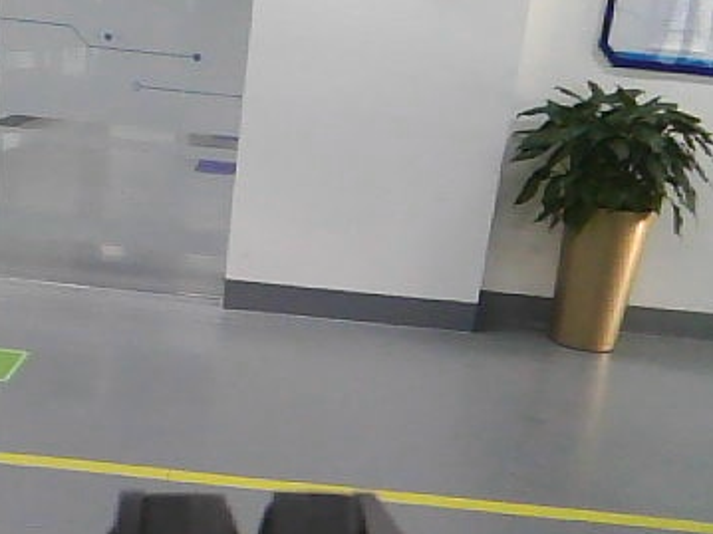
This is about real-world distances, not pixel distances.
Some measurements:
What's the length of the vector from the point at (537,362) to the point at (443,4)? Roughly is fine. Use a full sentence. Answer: The point at (537,362) and the point at (443,4) sit about 1.2 meters from each other.
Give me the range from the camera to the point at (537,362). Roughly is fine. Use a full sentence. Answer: The point at (537,362) lies at roughly 3.4 meters from the camera.
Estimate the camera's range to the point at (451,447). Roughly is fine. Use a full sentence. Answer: The camera is separated from the point at (451,447) by 2.5 meters.
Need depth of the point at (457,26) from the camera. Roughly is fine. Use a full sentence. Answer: The camera sees the point at (457,26) at a depth of 3.4 meters.
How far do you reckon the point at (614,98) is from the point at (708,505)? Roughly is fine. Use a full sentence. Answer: The real-world distance between the point at (614,98) and the point at (708,505) is approximately 1.6 meters.
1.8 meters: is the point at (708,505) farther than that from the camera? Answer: Yes
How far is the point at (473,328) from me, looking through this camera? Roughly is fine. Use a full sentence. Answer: The point at (473,328) appears at a camera distance of 3.7 meters.
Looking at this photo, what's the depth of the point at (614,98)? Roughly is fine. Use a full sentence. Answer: In this image, the depth of the point at (614,98) is roughly 3.5 meters.
